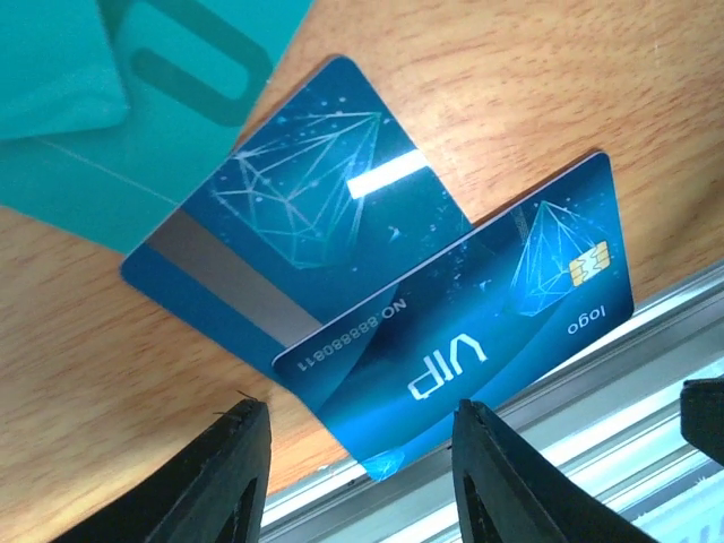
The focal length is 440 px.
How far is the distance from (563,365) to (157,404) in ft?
0.418

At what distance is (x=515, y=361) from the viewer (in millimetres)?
116

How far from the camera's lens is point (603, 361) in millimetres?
155

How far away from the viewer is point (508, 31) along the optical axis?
0.078m

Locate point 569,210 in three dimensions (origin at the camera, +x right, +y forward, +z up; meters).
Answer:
(0.048, 0.100, 0.013)

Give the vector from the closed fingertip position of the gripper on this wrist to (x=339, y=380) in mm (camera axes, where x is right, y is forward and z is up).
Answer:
(-5, 6, 8)

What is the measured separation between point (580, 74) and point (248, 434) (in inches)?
3.74

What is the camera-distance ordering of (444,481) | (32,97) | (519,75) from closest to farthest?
(32,97) < (519,75) < (444,481)

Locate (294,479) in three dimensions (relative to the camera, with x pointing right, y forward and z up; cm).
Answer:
(-1.6, 11.3, -5.4)

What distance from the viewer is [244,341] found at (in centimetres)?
9.0

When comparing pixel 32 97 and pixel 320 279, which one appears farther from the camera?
pixel 320 279

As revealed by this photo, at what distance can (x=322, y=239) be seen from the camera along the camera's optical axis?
0.279 feet

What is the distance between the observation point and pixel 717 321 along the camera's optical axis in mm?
152

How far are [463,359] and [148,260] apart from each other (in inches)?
2.95

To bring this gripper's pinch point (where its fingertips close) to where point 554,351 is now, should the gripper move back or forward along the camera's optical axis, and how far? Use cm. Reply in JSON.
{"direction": "forward", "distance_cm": 2.4}

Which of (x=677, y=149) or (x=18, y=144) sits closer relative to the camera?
(x=18, y=144)

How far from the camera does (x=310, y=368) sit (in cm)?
9.7

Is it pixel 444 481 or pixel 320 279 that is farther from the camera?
pixel 444 481

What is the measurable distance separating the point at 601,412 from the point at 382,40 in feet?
0.437

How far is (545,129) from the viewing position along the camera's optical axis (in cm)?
8.9

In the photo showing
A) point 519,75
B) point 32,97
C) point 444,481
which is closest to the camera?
point 32,97

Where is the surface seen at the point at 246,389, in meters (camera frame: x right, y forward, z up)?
(-0.024, 0.096, -0.026)

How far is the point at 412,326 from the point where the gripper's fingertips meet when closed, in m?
0.024

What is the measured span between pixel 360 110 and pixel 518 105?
3.2 centimetres

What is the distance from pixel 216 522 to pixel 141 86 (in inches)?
2.69

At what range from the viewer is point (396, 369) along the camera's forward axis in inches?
4.13

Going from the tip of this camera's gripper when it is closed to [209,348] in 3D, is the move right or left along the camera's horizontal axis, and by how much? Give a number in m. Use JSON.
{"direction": "left", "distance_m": 0.030}
